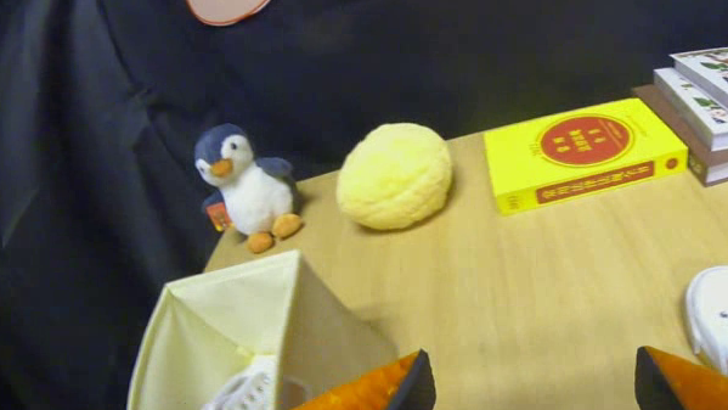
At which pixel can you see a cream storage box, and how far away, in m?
(225, 338), 0.421 m

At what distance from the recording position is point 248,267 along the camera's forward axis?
0.329 metres

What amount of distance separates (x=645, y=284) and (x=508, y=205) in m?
0.202

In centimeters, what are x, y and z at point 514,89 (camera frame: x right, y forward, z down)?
(26.1, 66.0, -24.4)

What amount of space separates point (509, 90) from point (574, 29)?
176 mm

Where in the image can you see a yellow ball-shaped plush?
(395, 177)

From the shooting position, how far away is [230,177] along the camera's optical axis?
619mm

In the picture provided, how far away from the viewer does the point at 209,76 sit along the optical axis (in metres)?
0.866

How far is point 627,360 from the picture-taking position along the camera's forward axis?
9.91 inches

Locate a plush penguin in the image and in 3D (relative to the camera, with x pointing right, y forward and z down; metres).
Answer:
(247, 186), at (-0.194, 0.633, -0.031)

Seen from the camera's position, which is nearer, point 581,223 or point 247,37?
point 581,223

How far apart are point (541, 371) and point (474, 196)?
297 mm

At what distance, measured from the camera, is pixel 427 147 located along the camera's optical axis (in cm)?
50.2

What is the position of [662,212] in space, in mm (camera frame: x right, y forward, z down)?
(321, 345, 11)

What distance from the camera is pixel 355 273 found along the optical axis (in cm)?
51.4

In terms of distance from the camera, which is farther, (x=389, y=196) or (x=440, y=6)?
(x=440, y=6)

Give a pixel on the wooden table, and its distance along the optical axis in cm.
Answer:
(565, 290), 34.0 cm

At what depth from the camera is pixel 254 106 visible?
2.907ft

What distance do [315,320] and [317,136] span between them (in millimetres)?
659

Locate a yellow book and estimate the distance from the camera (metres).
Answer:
(583, 156), 0.431 metres

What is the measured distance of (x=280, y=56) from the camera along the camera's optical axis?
773 millimetres

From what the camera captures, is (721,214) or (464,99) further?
(464,99)
